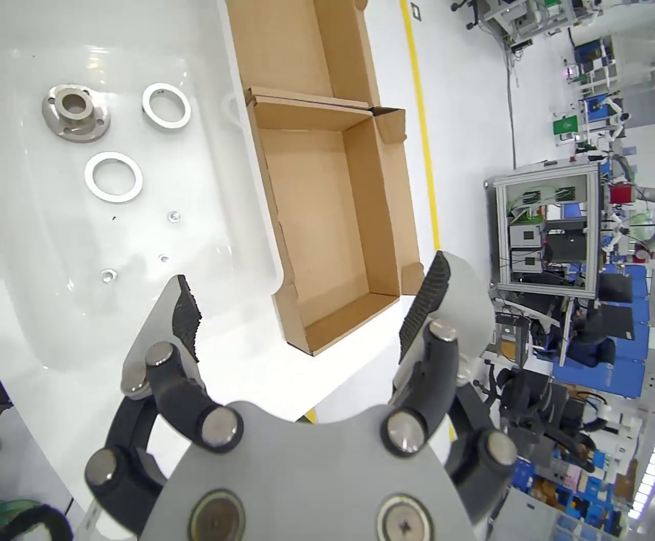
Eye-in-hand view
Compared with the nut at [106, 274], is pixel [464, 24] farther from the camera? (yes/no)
Yes

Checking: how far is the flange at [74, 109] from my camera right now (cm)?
22 centimetres

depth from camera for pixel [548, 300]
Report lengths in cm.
262 centimetres

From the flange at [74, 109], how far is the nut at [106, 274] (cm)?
16 centimetres

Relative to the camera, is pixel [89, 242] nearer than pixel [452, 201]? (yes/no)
Yes

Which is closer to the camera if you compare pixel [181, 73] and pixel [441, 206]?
Pixel [181, 73]

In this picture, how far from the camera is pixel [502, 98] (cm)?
287 centimetres

